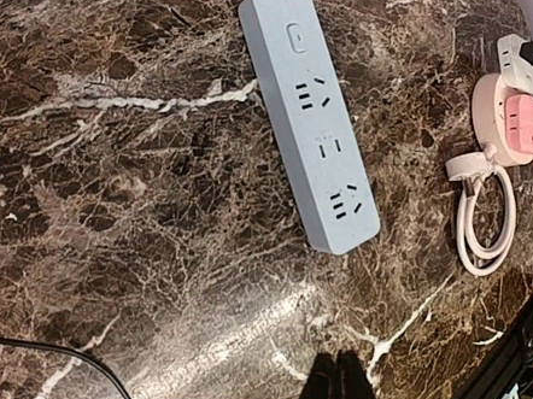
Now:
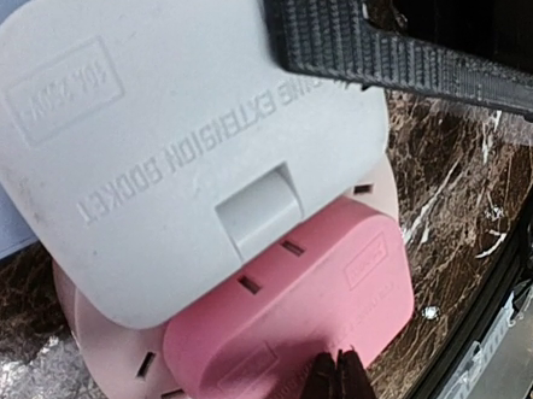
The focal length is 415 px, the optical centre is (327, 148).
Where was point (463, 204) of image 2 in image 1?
[459, 302]
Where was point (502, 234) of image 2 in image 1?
[498, 332]
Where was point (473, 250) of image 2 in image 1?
[470, 337]
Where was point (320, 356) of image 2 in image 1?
on the gripper
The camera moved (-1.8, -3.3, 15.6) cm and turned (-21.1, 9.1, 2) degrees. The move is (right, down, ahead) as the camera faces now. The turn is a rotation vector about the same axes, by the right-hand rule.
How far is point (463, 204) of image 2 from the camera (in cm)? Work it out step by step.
Same point in image 1: (459, 302)
Lens distortion: too large to triangulate
Estimated depth ≈ 24.1 cm
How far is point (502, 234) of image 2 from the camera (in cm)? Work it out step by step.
Same point in image 1: (498, 332)
Lens distortion: too large to triangulate
Estimated depth ≈ 30.4 cm
